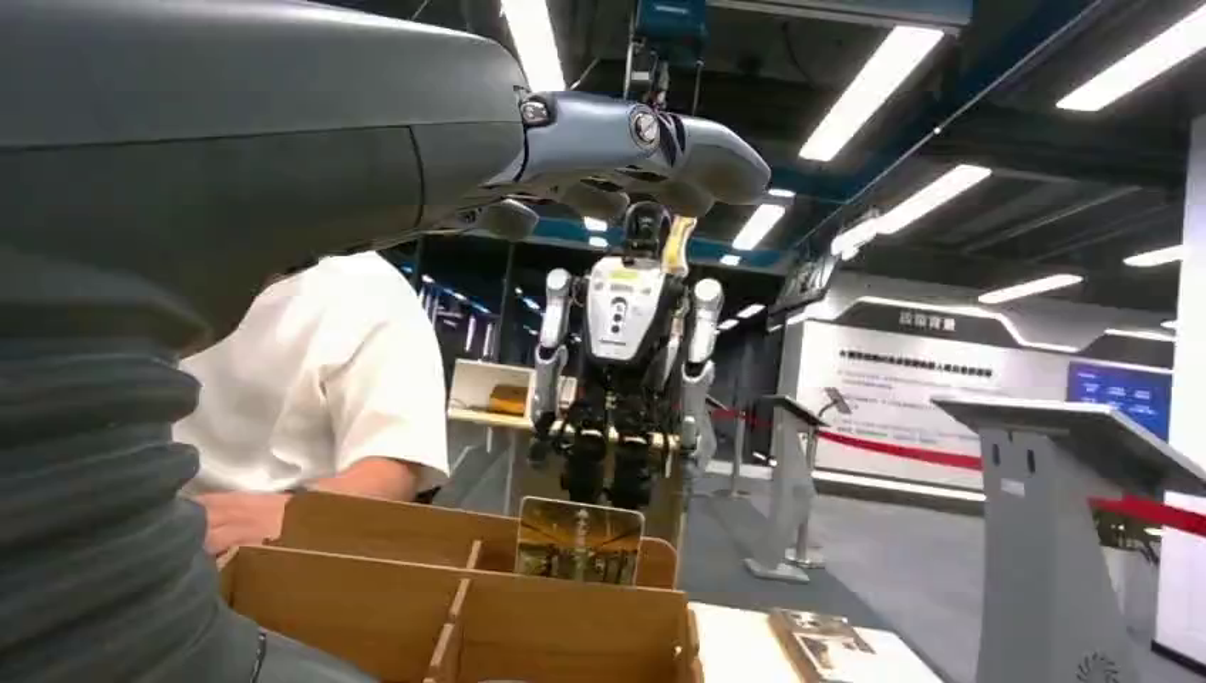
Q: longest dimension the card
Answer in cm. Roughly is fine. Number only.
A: 5
